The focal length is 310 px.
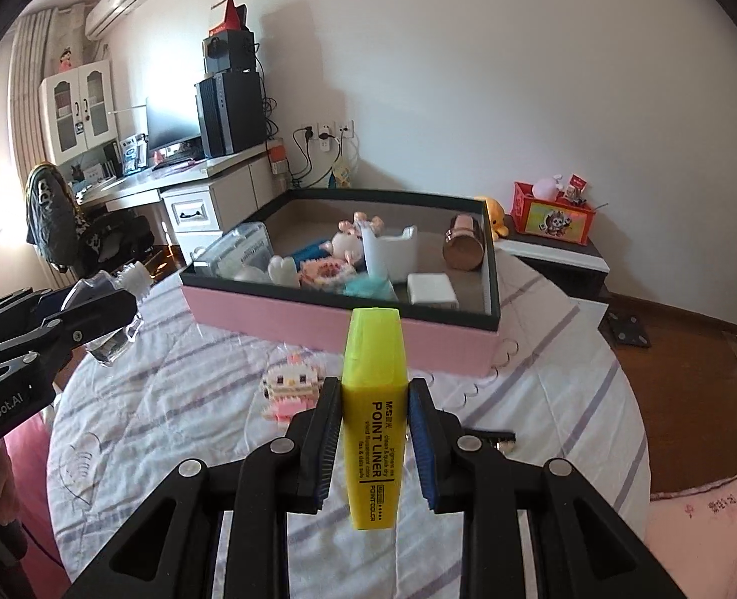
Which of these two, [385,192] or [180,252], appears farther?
[180,252]

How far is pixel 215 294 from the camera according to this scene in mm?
247

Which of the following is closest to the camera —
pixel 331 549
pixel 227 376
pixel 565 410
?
pixel 331 549

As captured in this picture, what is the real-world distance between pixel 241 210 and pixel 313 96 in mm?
617

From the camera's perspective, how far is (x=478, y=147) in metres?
1.132

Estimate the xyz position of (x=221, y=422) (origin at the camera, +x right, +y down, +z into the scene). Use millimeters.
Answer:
(-105, 87, 190)

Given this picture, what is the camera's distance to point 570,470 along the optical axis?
0.192ft

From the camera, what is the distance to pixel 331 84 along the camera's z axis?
43.72 inches

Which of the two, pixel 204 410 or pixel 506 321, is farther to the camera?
pixel 506 321

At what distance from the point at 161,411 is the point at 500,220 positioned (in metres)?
1.139

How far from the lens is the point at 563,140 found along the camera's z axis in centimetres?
98.6

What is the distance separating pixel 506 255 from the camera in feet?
1.166

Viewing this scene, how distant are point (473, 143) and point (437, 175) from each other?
0.221m

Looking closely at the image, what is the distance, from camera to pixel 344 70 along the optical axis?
1.058m

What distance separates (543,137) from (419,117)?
534 millimetres

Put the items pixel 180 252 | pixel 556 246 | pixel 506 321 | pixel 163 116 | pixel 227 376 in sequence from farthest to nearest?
pixel 180 252 → pixel 163 116 → pixel 556 246 → pixel 506 321 → pixel 227 376

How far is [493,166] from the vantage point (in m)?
1.161

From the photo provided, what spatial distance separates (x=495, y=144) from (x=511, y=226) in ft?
1.192

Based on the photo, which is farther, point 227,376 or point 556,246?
point 556,246

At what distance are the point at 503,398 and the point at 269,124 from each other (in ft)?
5.047

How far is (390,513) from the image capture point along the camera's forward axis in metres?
0.115

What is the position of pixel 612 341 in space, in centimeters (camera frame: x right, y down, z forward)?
(117.6, 19.0, 113.0)

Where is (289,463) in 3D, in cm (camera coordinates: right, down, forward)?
(-2.1, 4.3, 7.1)
